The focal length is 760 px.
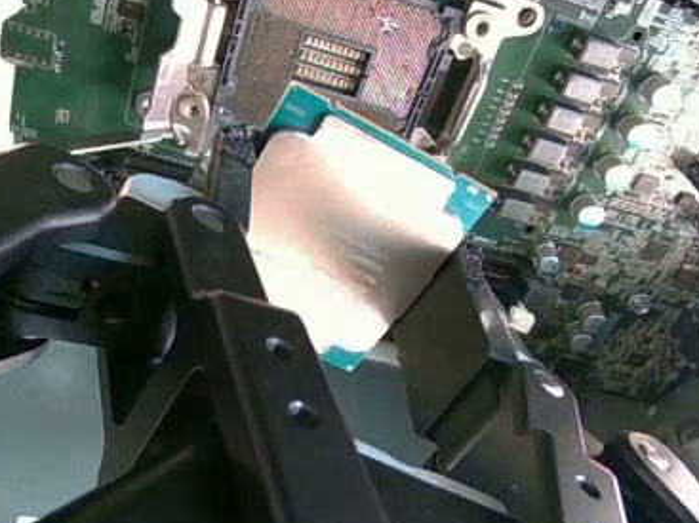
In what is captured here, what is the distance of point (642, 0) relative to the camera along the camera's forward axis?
214 millimetres

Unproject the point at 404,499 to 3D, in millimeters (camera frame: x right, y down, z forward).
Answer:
(6, 26, 84)

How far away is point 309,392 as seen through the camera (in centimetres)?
8.2

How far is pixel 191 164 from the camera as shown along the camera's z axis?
0.764 feet

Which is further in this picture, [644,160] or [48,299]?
[644,160]

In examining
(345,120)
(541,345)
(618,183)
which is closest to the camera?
(345,120)

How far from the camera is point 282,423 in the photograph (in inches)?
2.95

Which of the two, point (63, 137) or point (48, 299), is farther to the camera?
point (63, 137)

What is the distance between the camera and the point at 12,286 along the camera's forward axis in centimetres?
9.7

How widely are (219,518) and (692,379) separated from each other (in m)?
0.251

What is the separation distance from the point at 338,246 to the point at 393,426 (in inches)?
4.73

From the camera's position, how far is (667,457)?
0.121 meters

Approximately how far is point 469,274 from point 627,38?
11.0 centimetres

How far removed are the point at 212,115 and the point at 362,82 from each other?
1.77 inches

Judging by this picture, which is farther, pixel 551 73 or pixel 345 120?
pixel 551 73

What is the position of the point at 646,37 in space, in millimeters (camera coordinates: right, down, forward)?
(83, -63, 219)

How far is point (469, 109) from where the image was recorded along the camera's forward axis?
22.0 cm

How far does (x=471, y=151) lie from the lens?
236mm

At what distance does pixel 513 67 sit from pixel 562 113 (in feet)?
0.063

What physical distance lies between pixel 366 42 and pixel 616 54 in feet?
0.225

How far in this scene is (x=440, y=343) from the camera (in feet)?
0.477

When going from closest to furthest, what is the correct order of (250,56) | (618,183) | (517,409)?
1. (517,409)
2. (250,56)
3. (618,183)

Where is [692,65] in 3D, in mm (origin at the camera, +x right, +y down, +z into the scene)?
(98, -56, 225)
